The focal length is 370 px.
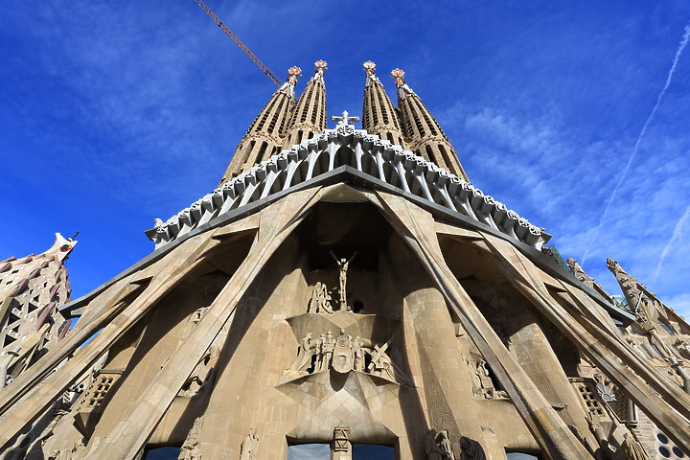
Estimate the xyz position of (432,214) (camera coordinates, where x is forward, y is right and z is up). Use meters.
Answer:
(11.23, 2.65, 0.48)

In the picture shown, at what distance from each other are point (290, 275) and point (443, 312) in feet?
16.2

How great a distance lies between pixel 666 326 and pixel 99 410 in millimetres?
22615

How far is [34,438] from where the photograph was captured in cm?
1427

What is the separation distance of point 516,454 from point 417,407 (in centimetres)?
238

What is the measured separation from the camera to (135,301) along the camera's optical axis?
334 inches

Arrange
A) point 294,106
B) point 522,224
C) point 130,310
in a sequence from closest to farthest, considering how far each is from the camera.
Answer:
point 130,310 < point 522,224 < point 294,106

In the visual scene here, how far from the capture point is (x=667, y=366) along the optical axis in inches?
567

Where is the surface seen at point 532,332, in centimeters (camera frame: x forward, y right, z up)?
(1044, 526, -287)

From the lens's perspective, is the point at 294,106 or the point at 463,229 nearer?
the point at 463,229

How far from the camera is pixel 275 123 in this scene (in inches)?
1083

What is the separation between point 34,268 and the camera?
1900cm

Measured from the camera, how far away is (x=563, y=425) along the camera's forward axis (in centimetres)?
515

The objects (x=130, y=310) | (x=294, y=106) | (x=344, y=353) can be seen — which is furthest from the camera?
(x=294, y=106)

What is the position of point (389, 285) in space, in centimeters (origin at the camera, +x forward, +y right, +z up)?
(1220, 146, -181)

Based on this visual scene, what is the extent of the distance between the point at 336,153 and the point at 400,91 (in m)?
23.3

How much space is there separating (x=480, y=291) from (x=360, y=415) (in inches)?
219

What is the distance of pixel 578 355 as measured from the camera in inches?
415

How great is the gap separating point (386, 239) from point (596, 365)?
7.11 meters

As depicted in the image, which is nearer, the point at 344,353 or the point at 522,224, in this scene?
the point at 344,353

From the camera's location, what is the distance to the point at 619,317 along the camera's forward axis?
11.1 metres

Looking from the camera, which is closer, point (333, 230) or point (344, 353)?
point (344, 353)

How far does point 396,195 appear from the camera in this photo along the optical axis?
36.6 ft
